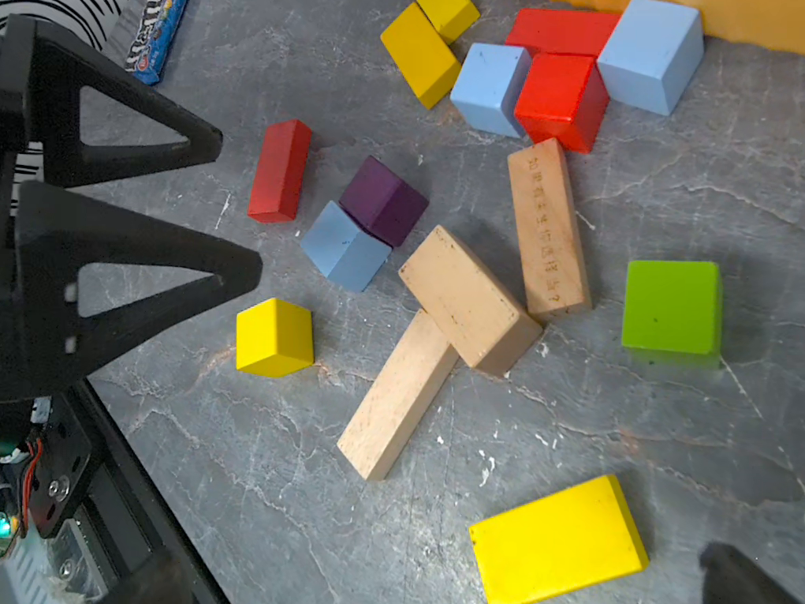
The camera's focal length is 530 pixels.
For the shortest reach from an image edge to the blue cube at column 656, row 47, should the arm enter from the right or left edge? Right
To drag a selection box from the center of the blue cube at column 656, row 47 to the center of the yellow block at column 561, row 544 in top-origin pixel coordinates, would the y displacement be positive or negative? Positive
